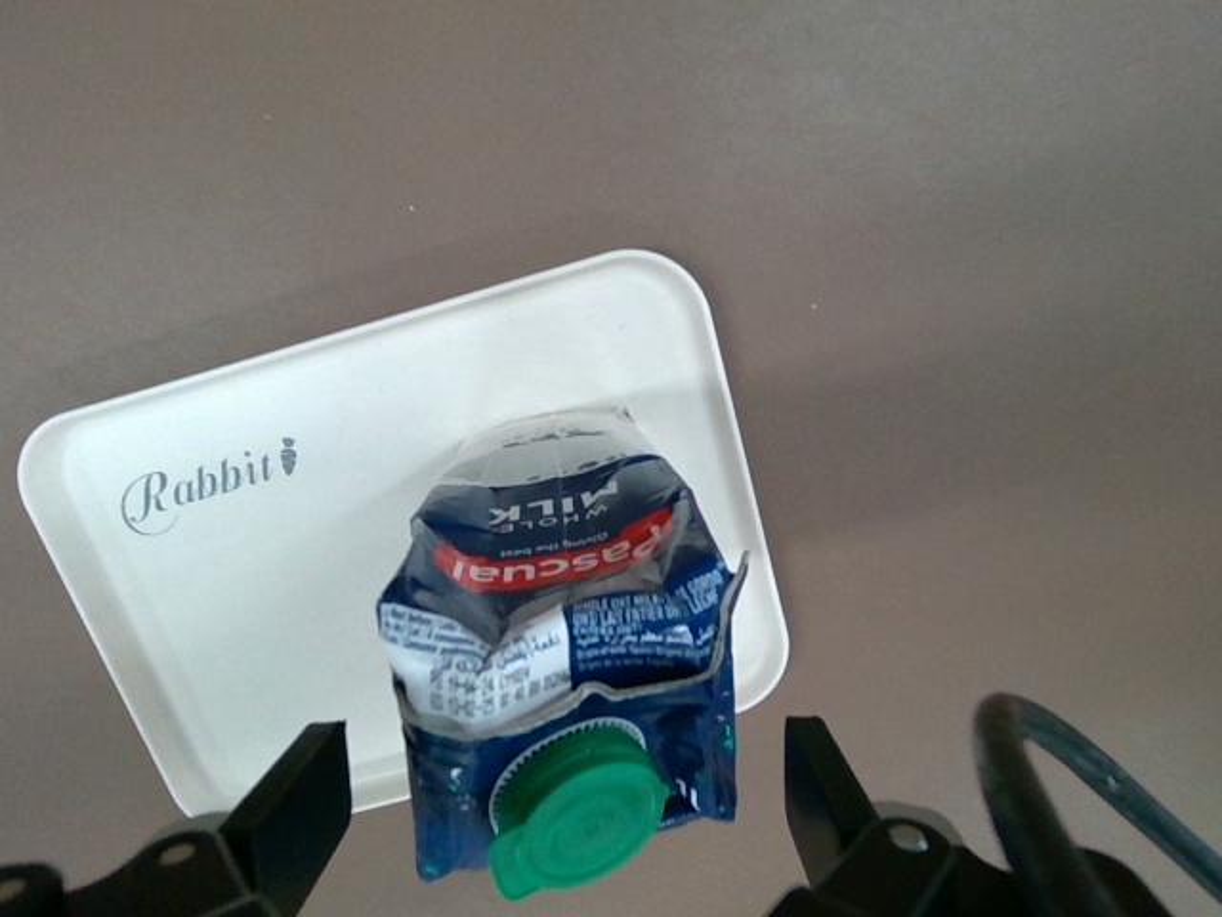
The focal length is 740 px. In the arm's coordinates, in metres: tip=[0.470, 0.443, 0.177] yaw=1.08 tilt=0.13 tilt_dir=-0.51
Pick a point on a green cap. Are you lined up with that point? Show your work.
Green cap: pixel (583, 801)
Going straight down, the gripper lands at: (567, 730)
Gap right in the picture ~ 0.005 m
Gap up in the picture ~ 0.010 m (measured parallel to the ground, though from here the point appears below the landing spot)
Picture right, in the arm's axes = (cos(yaw), sin(yaw)) = (cos(1.08), sin(1.08)) = (0.471, 0.882)
Picture up, in the arm's axes = (-sin(yaw), cos(yaw)) = (-0.882, 0.471)
Move = gap right * picture right + gap up * picture up = 0.005 * (0.471, 0.882) + 0.010 * (-0.882, 0.471) = (-0.006, 0.009) m
Goal = tip + move = (0.470, 0.443) + (-0.006, 0.009) = (0.464, 0.452) m
Length of the move = sqrt((-0.006)**2 + 0.009**2) = 0.011 m
Lined up (within 0.02 m)? 0.011 < 0.02, so yes
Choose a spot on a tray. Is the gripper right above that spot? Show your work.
Tray: pixel (222, 511)
Going straight down, the gripper lands at: (567, 730)
Gap right in the picture ~ -0.160 m
Gap up in the picture ~ 0.000 m
Picture right, in the arm's axes = (cos(yaw), sin(yaw)) = (cos(1.08), sin(1.08)) = (0.471, 0.882)
Picture up, in the arm's axes = (-sin(yaw), cos(yaw)) = (-0.882, 0.471)
Move = gap right * picture right + gap up * picture up = -0.160 * (0.471, 0.882) + 0.000 * (-0.882, 0.471) = (-0.075, -0.141) m
Goal = tip + move = (0.470, 0.443) + (-0.075, -0.141) = (0.395, 0.302) m
Length of the move = sqrt((-0.075)**2 + (-0.141)**2) = 0.160 m
Lined up (within 0.02 m)? 0.160 >= 0.02, so no
